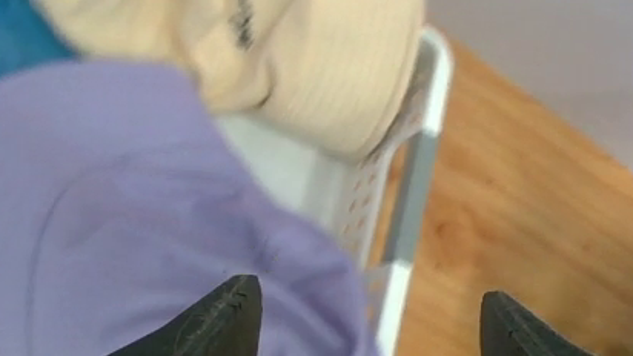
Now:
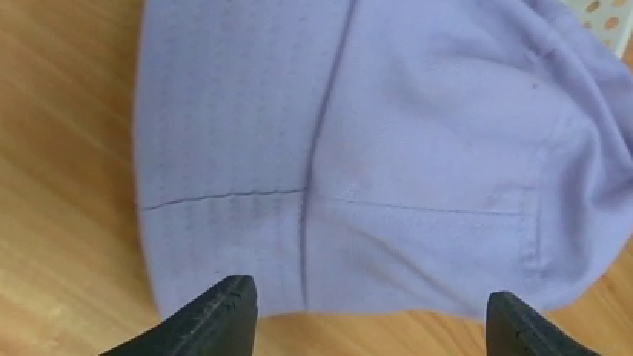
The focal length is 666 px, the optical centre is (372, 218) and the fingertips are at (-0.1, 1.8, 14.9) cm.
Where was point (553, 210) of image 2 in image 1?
out of view
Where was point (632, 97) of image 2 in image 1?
[344, 281]
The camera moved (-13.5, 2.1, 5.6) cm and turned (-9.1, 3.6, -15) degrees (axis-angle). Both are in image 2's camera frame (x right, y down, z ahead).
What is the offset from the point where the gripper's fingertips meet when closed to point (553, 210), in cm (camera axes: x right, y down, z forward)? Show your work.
Same point in image 1: out of view, so can't triangulate
Estimated depth ≈ 22.3 cm
Right of the camera = (x - centre x) · depth / focal length = (553 - 372) · 22.3 / 666 = 6.1 cm
Down from the camera = (y - centre y) · depth / focal length = (210 - 218) · 22.3 / 666 = -0.3 cm
From the fingertips = (right, down, depth) - fingertips = (6.1, -0.3, 22.3) - (-0.1, 1.8, 14.9) = (6.2, -2.1, 7.4) cm
Between the fingers? no
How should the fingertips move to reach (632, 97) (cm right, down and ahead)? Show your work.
Same point in image 1: (344, 281)
Lens distortion: small
With the camera's turn undone = (344, 281) rotated by (9.1, -3.6, 15) degrees = (301, 161)
Parallax in x = 301 - 632 = -331 px
Pixels from centre = 301 - 372 = -71 px
Depth = (focal length · move right - pixels from centre · move ahead) / parallax = (666 · (-13.5) - (-71) · 5.6) / (-331) = (-8991 - (-397.6)) / (-331) = -8593.4 / (-331) = 26.0 cm
Right of the camera = (x - centre x) · depth / focal length = (632 - 372) · 26.0 / 666 = 10.2 cm
Down from the camera = (y - centre y) · depth / focal length = (97 - 218) · 26.0 / 666 = -4.7 cm
From the fingertips = (right, down, depth) - fingertips = (10.2, -4.7, 26.0) - (-0.1, 1.8, 14.9) = (10.3, -6.5, 11.1) cm
Between the fingers? no
